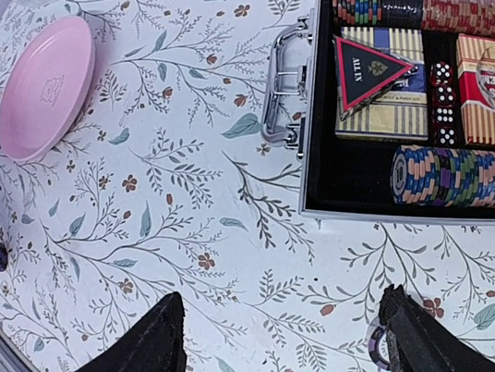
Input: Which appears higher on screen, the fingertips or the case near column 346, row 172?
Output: The case near column 346, row 172.
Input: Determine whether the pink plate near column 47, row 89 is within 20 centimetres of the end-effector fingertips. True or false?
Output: False.
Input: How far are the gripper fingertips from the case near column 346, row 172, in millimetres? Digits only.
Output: 136
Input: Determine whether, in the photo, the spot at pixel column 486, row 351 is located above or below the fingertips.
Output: Below.
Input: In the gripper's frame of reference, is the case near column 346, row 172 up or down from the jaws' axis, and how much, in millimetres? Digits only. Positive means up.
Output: -20
